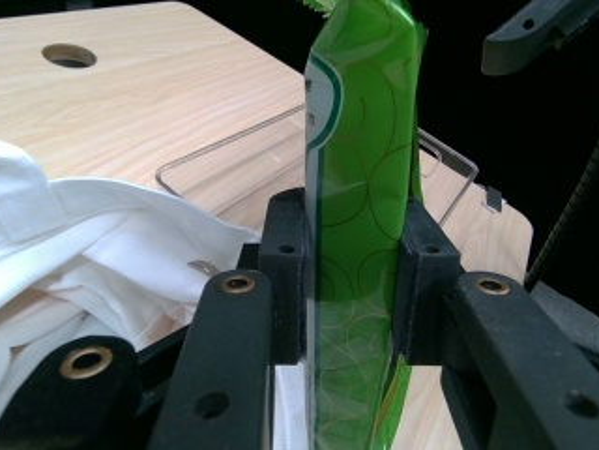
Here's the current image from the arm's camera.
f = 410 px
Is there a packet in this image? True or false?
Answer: true
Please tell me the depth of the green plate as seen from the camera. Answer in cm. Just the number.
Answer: no green plate in view
